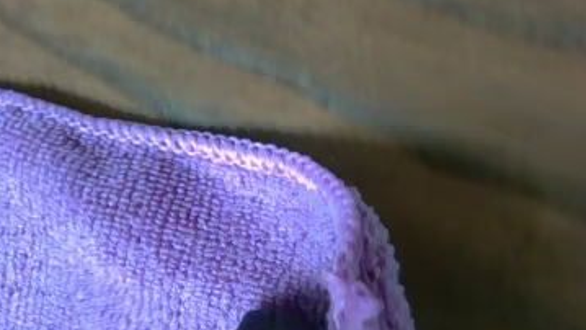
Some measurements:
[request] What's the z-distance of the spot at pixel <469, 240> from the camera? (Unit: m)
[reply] ~0.092 metres
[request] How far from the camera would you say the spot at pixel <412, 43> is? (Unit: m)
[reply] ~0.096 metres
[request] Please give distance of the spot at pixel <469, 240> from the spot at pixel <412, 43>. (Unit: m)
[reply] ~0.036 metres
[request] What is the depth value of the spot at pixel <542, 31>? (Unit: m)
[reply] ~0.091 metres
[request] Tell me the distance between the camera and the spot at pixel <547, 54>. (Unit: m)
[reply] ~0.091 metres
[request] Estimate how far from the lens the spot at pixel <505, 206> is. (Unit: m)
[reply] ~0.091 metres
